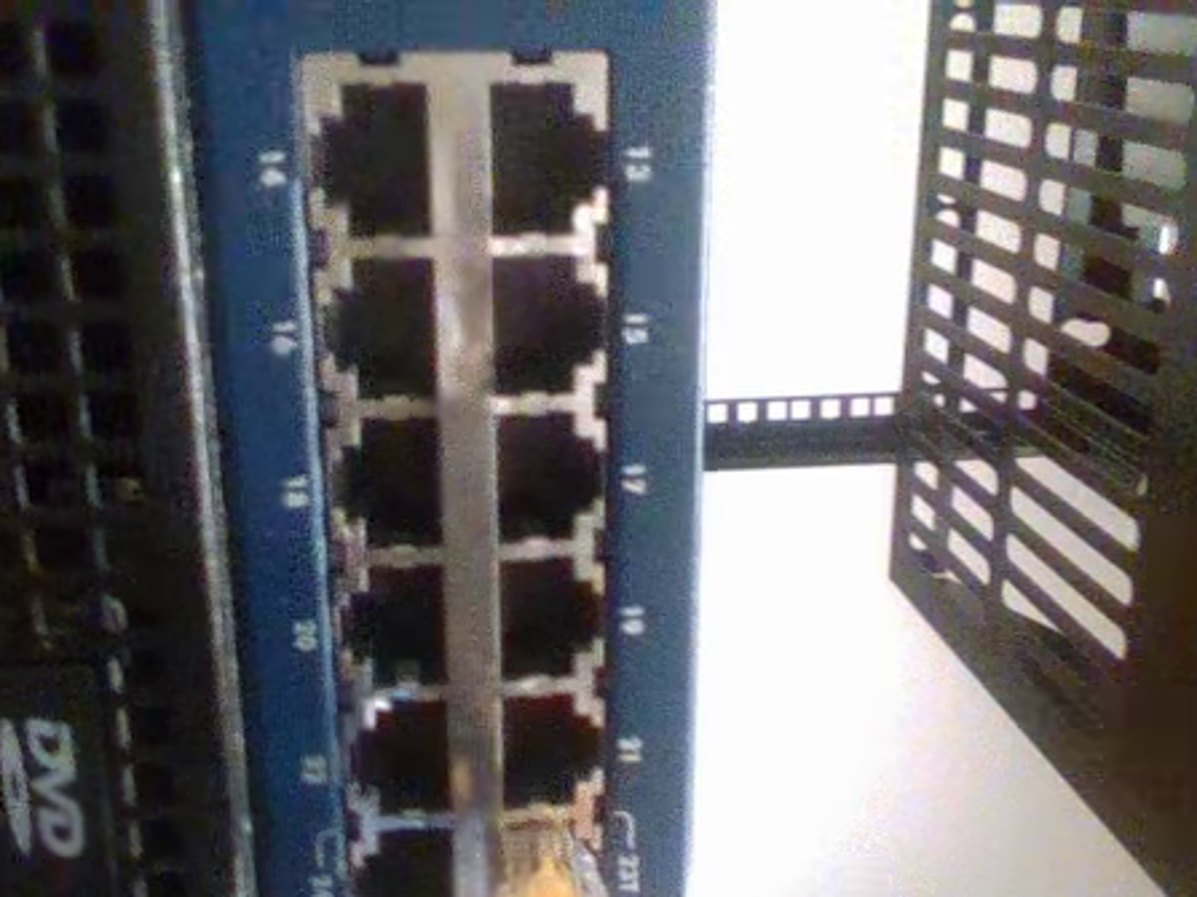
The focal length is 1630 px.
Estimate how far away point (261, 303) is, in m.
0.142
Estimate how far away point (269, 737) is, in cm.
15.7
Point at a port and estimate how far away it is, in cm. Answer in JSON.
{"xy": [550, 314], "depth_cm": 14.7}
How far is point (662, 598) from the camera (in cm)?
15.8
